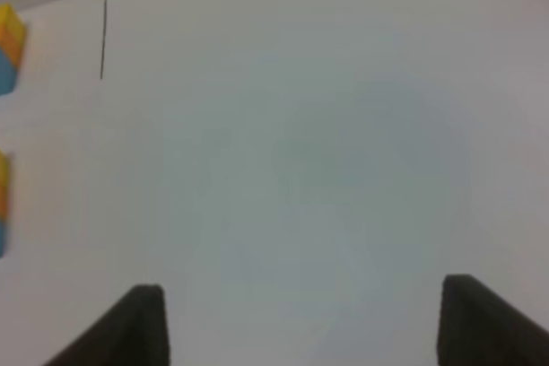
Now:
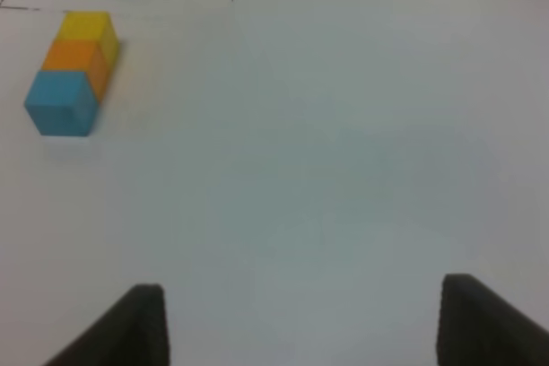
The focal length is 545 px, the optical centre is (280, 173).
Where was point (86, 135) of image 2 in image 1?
[0, 255]
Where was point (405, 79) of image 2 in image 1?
[278, 95]
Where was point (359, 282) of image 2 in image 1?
[291, 293]
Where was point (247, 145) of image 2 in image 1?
[154, 208]
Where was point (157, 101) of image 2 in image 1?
[58, 199]
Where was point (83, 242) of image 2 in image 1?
[29, 358]
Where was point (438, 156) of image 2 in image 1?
[326, 153]
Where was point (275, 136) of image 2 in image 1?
[178, 190]
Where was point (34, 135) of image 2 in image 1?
out of view
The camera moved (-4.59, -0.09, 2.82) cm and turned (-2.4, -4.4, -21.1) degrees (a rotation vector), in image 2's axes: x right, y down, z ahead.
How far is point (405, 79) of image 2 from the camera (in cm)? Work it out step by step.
In image 1: (278, 95)
Lens distortion: small
Corrected for the turn = (278, 95) rotated by (2.4, 4.4, 21.1) degrees = (352, 84)
Disparity in x = 352 − 405 = -53 px
Pixels from centre = 352 − 280 = 72 px
Depth = (focal length × move right − pixels from centre × move ahead) / disparity = (545 × (-4.59) − 72 × 2.82) / (-53) = (-2501.55 − 203.04) / (-53) = -2704.59 / (-53) = 51.0 cm
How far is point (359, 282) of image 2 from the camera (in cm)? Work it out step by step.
In image 1: (291, 293)
Lens distortion: small
Corrected for the turn = (291, 293) rotated by (2.4, 4.4, 21.1) degrees = (292, 273)
Disparity in x = 292 − 359 = -67 px
Pixels from centre = 292 − 280 = 12 px
Depth = (focal length × move right − pixels from centre × move ahead) / disparity = (545 × (-4.59) − 12 × 2.82) / (-67) = (-2501.55 − 33.84) / (-67) = -2535.39 / (-67) = 37.8 cm
